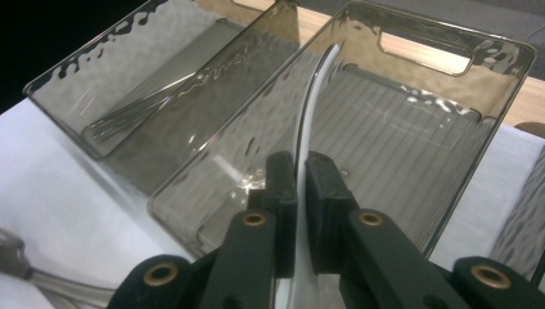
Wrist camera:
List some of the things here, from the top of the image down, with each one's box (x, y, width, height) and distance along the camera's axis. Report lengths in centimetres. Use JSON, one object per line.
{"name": "clear plastic bin", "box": [24, 0, 275, 194], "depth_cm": 35.5}
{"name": "clear plastic bin", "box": [150, 3, 385, 252], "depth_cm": 28.2}
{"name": "metal utensil", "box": [81, 18, 162, 138], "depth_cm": 32.5}
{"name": "metal utensil", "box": [0, 228, 114, 80], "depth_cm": 24.4}

